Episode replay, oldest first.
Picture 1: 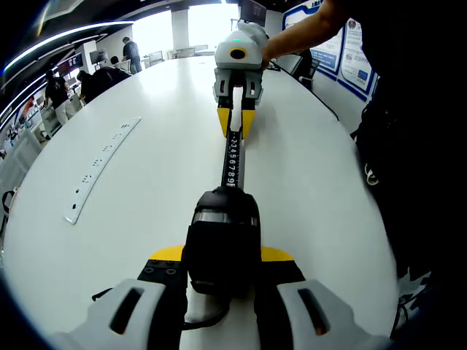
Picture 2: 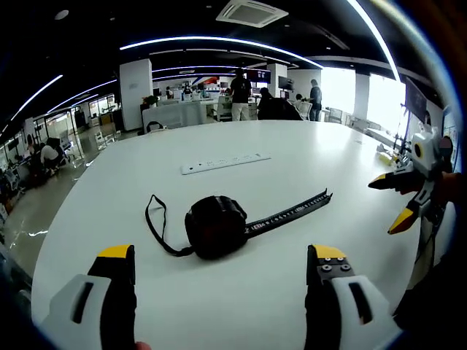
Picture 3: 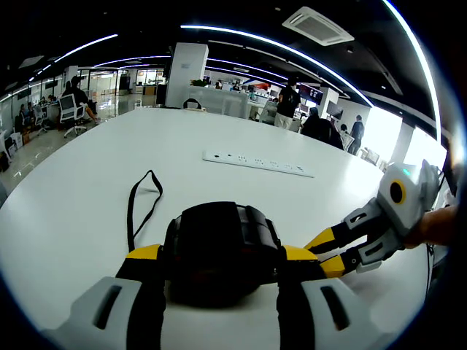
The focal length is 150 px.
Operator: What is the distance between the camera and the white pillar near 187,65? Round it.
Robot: 393 cm
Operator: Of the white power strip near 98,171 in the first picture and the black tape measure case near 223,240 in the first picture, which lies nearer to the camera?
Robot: The black tape measure case
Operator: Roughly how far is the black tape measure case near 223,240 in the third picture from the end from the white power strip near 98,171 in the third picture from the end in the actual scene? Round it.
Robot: 27 cm
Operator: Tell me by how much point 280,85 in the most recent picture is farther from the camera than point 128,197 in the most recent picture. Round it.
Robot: 516 cm
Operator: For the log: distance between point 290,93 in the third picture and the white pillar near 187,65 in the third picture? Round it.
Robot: 358 cm
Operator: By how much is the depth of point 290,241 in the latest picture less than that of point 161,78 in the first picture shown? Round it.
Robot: 44 cm
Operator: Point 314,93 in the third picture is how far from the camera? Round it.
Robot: 289 cm
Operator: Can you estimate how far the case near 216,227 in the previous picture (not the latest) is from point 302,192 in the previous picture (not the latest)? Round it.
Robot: 25 cm
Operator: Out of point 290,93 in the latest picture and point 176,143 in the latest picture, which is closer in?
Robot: Point 176,143 in the latest picture
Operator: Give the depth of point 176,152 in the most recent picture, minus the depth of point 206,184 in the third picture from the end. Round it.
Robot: 12 cm
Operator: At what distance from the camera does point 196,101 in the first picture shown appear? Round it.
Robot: 38 cm
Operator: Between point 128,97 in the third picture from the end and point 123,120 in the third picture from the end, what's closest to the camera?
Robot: Point 123,120 in the third picture from the end
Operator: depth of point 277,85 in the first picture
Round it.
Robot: 54 cm
